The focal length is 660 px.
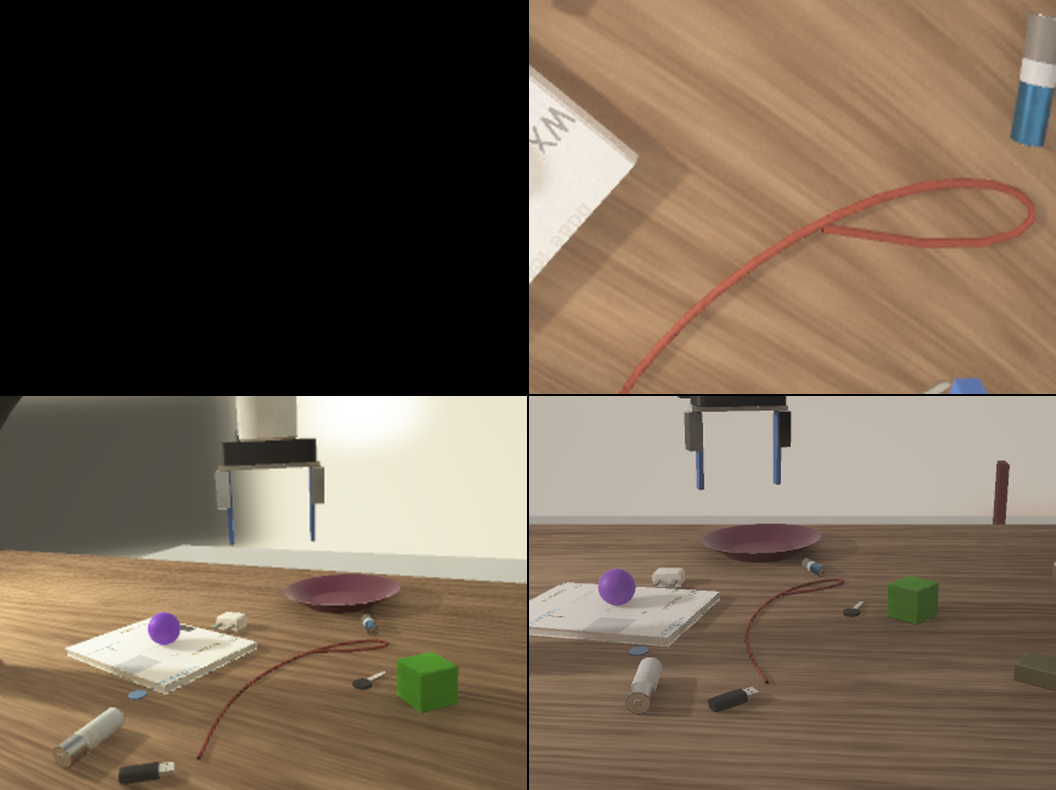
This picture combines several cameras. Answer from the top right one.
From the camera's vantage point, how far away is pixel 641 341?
0.901 ft

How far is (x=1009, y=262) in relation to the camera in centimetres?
28.2

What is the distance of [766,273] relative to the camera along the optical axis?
0.270 m

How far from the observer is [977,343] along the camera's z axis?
0.295 metres

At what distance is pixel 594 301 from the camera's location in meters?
0.265
